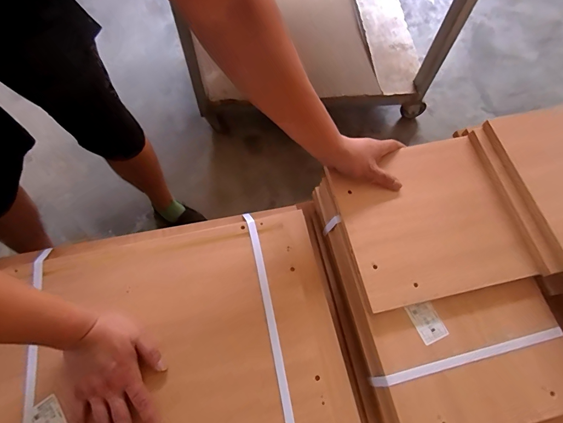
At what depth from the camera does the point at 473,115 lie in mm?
1364

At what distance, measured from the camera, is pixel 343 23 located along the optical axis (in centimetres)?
139.8

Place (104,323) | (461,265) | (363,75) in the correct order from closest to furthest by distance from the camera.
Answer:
(104,323)
(461,265)
(363,75)

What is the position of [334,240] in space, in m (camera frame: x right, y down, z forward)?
(0.089, 0.048, 0.568)

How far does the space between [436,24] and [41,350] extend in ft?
6.105

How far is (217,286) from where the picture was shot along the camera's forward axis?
22.28 inches

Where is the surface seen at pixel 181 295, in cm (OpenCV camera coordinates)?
(-16.3, 13.5, 54.8)

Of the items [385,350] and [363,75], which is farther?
[363,75]

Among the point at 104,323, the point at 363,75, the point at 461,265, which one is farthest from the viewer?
the point at 363,75

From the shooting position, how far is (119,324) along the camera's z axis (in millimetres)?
471

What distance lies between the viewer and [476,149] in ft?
1.896

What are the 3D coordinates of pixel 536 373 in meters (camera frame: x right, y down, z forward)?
(0.355, 0.226, 0.470)

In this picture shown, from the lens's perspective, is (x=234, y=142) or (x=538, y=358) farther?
(x=234, y=142)

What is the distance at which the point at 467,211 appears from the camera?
0.548m

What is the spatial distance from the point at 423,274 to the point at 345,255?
0.385ft

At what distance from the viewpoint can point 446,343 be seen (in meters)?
0.477

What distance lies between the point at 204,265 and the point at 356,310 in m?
0.260

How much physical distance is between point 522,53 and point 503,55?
0.263 feet

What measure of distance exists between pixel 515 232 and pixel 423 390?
0.916 ft

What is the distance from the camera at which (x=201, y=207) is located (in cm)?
112.3

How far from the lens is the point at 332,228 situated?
0.568 m

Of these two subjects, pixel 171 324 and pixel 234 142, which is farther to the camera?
pixel 234 142

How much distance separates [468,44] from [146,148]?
1481 mm
